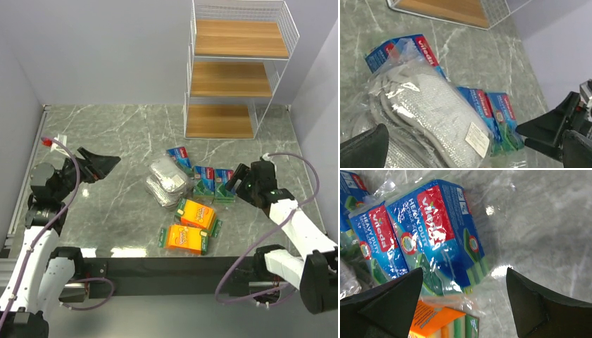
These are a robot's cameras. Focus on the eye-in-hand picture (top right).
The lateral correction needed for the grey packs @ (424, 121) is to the left.
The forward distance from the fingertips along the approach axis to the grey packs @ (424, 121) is 11.6 cm.
